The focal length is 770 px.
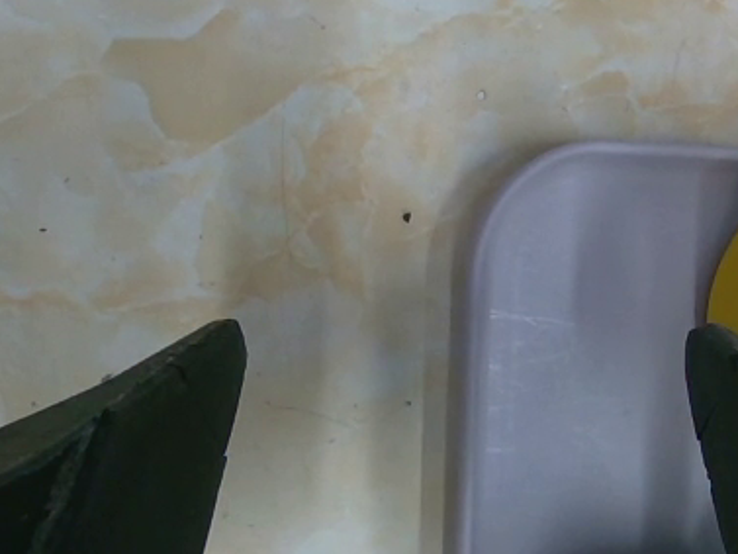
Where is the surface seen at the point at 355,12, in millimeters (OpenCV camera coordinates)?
(-3, -65, 186)

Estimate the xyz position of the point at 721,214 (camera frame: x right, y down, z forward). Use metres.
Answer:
(0.099, -0.018, 0.206)

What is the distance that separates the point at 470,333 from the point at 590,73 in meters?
0.077

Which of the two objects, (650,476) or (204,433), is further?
(650,476)

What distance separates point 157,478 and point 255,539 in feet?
0.278

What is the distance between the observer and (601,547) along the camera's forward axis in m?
0.208

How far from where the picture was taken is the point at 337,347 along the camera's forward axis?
19.3cm

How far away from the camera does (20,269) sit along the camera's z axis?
0.179 m

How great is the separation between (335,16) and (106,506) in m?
0.127

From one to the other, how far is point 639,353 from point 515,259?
4.5 cm

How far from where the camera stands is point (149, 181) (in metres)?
0.182

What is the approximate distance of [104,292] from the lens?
18.2 cm

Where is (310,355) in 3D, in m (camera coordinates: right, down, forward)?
(-0.014, 0.019, 0.192)

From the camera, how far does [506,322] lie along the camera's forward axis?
0.648 feet

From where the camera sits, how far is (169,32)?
0.179 m

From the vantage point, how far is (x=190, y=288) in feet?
0.608

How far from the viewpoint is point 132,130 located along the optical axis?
18.0cm

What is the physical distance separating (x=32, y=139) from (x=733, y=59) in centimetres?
18.3

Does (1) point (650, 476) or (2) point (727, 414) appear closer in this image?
(2) point (727, 414)

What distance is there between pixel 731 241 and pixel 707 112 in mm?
37
